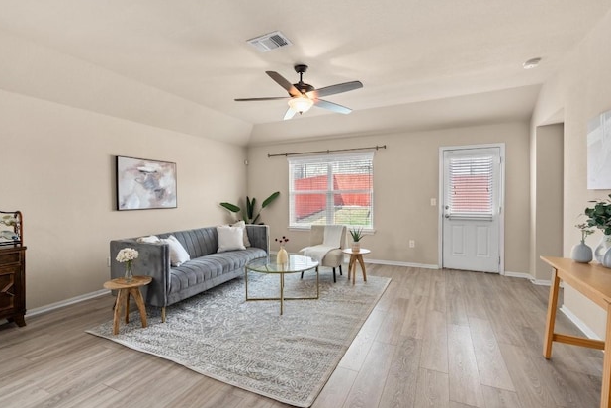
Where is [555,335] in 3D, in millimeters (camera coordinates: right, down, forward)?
(1927, 1010, 2279)

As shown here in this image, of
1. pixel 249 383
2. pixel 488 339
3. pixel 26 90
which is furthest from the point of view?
pixel 26 90

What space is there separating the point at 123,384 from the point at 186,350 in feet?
1.64

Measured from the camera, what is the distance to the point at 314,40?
8.74 ft

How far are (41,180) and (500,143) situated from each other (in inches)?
249

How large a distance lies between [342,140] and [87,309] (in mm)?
4734

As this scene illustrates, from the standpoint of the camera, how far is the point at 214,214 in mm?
5776

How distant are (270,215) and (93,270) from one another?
3459mm

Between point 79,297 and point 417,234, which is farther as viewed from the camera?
point 417,234

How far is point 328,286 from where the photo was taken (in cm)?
406

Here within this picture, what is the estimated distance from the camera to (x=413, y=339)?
2617 mm

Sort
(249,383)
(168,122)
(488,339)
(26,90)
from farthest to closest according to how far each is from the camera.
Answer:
(168,122) > (26,90) > (488,339) > (249,383)

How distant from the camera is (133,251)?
9.34ft

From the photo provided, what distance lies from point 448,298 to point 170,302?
10.6 ft

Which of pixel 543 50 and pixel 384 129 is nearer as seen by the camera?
pixel 543 50

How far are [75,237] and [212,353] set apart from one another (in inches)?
99.7

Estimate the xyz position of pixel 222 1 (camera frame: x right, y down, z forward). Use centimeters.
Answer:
(-61, -149, 213)

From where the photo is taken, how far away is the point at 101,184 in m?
3.85

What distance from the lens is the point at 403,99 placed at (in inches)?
175

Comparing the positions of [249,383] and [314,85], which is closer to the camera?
[249,383]

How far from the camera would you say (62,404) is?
1.80m

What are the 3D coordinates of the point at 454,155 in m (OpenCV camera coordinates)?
(2.53, -0.82, 4.98)

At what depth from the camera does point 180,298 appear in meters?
3.12
